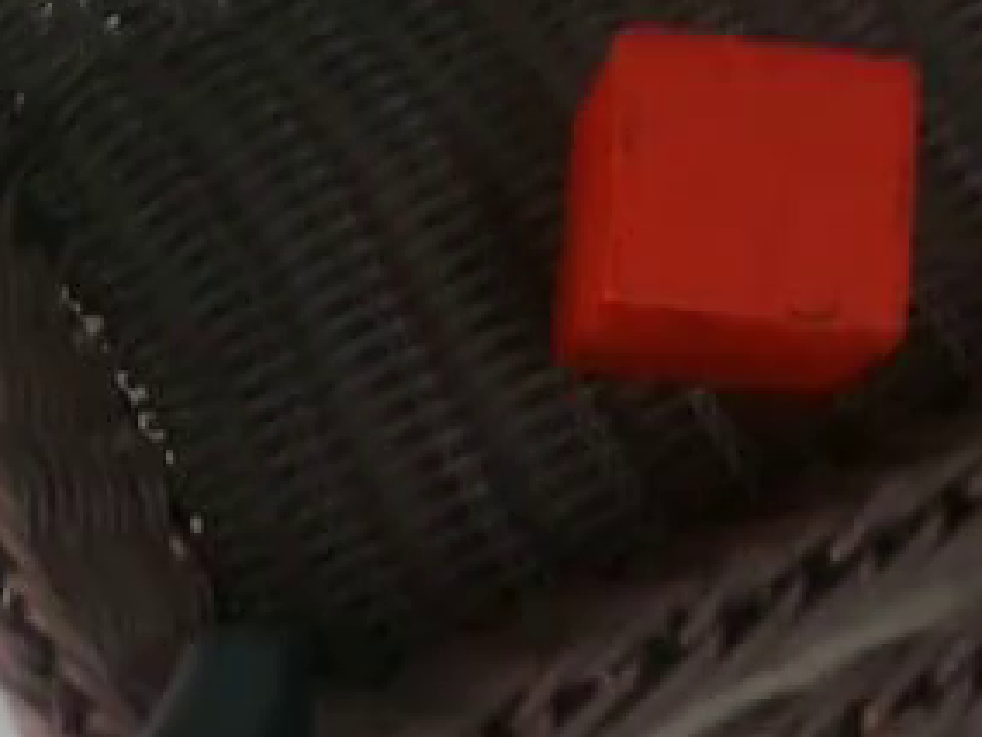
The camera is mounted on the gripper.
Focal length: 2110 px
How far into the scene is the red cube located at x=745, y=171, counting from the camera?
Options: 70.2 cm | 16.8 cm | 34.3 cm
34.3 cm

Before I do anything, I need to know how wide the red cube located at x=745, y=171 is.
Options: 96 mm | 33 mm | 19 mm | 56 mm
56 mm

